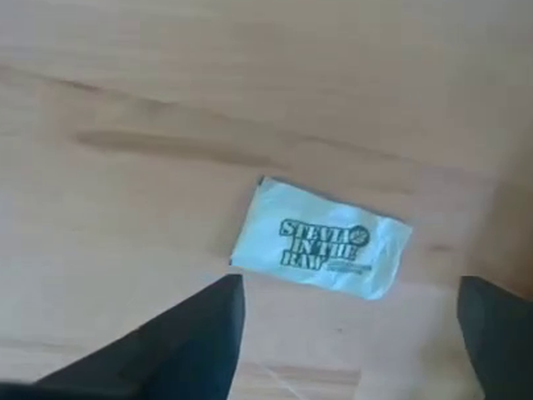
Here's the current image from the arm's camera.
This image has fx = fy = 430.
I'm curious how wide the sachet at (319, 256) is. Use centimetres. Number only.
3.2
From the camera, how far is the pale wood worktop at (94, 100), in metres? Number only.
0.121
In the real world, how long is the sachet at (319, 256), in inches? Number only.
2.3
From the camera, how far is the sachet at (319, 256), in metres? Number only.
0.149
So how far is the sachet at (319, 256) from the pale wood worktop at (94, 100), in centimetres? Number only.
8.5
